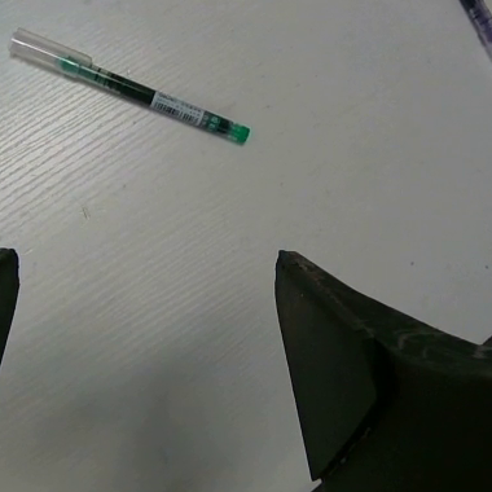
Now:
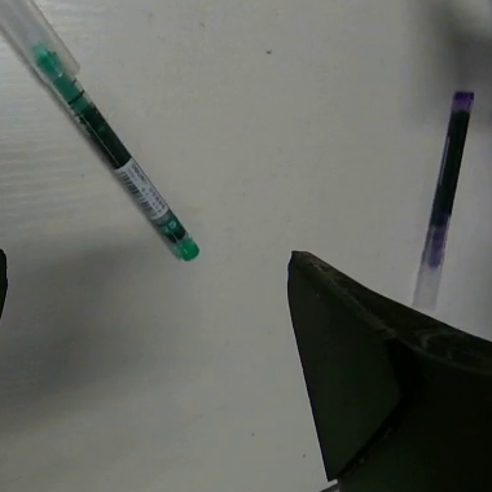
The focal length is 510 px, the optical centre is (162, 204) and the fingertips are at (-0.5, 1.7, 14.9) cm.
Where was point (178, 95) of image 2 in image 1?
[164, 36]
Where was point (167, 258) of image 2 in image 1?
[226, 148]
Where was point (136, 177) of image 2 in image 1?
[167, 101]
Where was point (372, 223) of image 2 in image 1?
[400, 39]
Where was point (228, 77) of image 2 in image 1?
[195, 5]
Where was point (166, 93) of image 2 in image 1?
[155, 40]
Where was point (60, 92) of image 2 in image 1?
[85, 77]
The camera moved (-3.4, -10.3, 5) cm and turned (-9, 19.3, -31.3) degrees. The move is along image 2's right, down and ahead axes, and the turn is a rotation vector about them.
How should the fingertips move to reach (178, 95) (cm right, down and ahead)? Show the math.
Match in image 1: (164, 36)
Lens distortion: small
With the camera's turn undone = (164, 36) rotated by (9, -19.3, 31.3) degrees = (110, -80)
Disparity in y = -80 - 95 = -175 px
Pixels from centre = -80 - 204 = -284 px
Depth = (focal length · move down - pixels from centre · move ahead) / disparity = (510 · (-10.3) - (-284) · 5) / (-175) = (-5253 - (-1420)) / (-175) = -3833 / (-175) = 21.9 cm
Right of the camera = (x - centre x) · depth / focal length = (178 - 162) · 21.9 / 510 = 0.7 cm
Down from the camera = (y - centre y) · depth / focal length = (95 - 204) · 21.9 / 510 = -4.7 cm
Offset = (right, down, depth) - fingertips = (0.7, -4.7, 21.9) - (-0.5, 1.7, 14.9) = (1.2, -6.4, 7.0) cm
Would the fingertips close on that exact spot? no
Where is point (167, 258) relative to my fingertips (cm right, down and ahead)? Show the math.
Match in image 1: (226, 148)
Lens distortion: small
With the camera's turn undone = (226, 148) rotated by (9, -19.3, 31.3) degrees = (103, 64)
Disparity in y = 64 - 258 = -194 px
Pixels from centre = 64 - 204 = -140 px
Depth = (focal length · move down - pixels from centre · move ahead) / disparity = (510 · (-10.3) - (-140) · 5) / (-194) = (-5253 - (-700)) / (-194) = -4553 / (-194) = 23.5 cm
Right of the camera = (x - centre x) · depth / focal length = (167 - 162) · 23.5 / 510 = 0.2 cm
Down from the camera = (y - centre y) · depth / focal length = (258 - 204) · 23.5 / 510 = 2.5 cm
Offset = (right, down, depth) - fingertips = (0.2, 2.5, 23.5) - (-0.5, 1.7, 14.9) = (0.7, 0.8, 8.6) cm
Would the fingertips close on that exact spot? no
